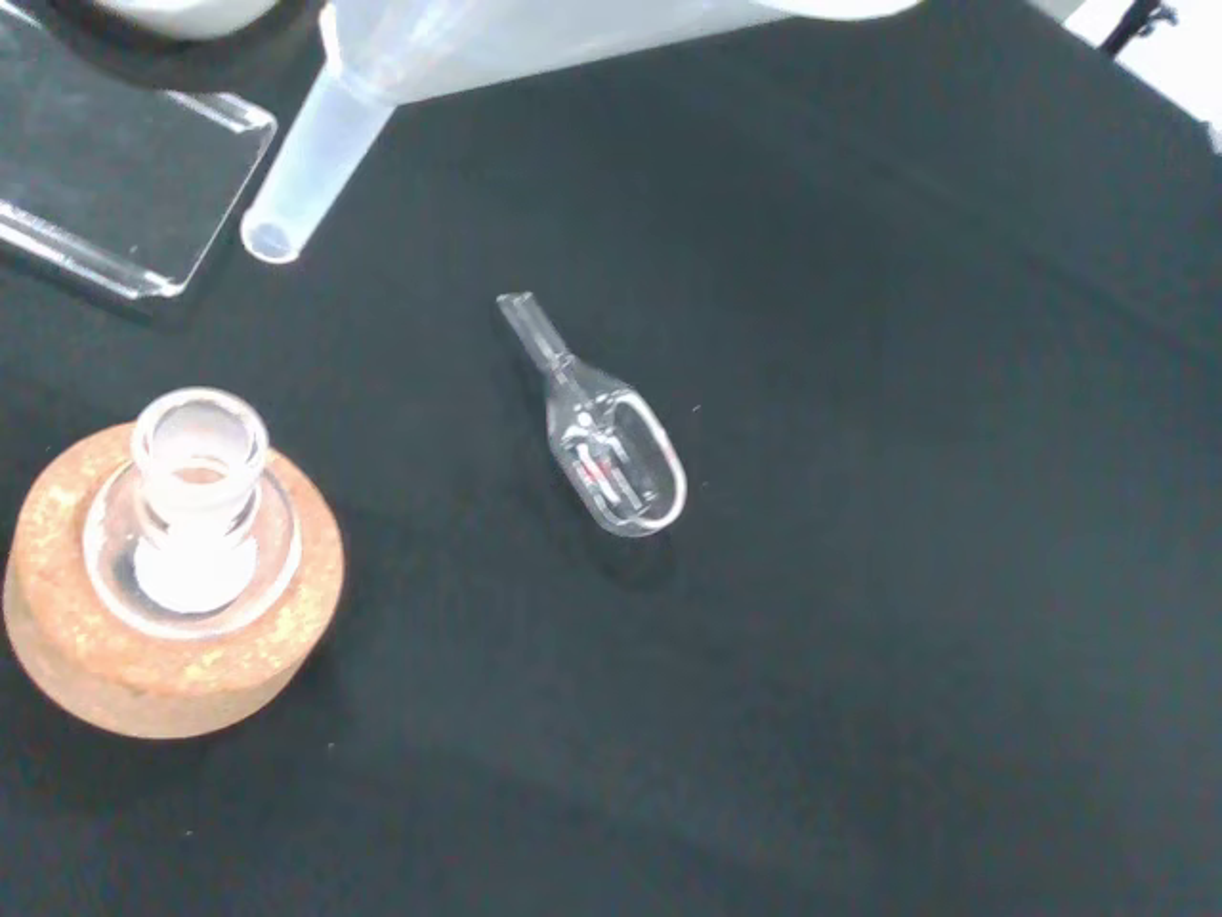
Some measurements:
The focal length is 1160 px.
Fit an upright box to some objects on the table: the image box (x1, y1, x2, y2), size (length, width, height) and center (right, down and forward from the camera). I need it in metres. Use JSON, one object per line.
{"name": "clear glass scoop", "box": [498, 292, 687, 537], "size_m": [0.101, 0.030, 0.025], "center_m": [-0.011, -0.017, 0.416]}

